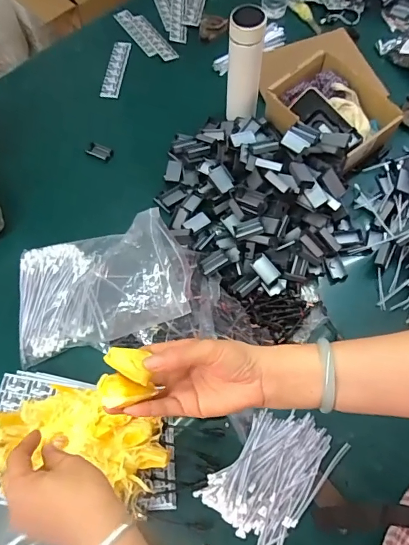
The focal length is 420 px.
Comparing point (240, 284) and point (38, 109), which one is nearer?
point (240, 284)

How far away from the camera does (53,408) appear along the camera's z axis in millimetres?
580

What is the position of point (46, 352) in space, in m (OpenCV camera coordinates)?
(-0.263, 0.134, 0.679)

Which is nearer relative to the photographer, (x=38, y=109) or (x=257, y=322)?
(x=257, y=322)

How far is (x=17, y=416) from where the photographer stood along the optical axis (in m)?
0.569

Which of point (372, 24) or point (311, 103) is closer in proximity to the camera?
point (311, 103)

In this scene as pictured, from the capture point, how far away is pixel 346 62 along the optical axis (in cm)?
90.7

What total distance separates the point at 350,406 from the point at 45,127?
0.888 meters

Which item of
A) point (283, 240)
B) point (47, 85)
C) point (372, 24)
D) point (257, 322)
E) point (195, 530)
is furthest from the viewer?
point (372, 24)

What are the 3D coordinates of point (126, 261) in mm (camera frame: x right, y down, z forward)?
(-142, -19, 748)

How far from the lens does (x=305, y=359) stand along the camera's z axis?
1.262 feet

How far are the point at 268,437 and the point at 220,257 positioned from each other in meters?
0.306

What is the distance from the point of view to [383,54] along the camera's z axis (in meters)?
1.004

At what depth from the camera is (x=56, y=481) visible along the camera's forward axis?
33.2 cm

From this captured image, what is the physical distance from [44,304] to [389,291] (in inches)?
24.02

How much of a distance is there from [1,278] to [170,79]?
1.983ft

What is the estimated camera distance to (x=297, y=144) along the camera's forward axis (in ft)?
2.538

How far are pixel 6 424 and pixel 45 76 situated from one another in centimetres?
75.6

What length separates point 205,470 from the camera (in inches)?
24.13

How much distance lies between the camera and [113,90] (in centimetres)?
96.4

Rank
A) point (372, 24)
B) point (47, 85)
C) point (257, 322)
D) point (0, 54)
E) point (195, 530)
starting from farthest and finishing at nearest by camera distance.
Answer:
point (0, 54) → point (372, 24) → point (47, 85) → point (257, 322) → point (195, 530)

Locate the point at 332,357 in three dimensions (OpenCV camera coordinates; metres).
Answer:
(0.119, 0.080, 0.389)

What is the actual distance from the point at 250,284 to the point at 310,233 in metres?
0.145
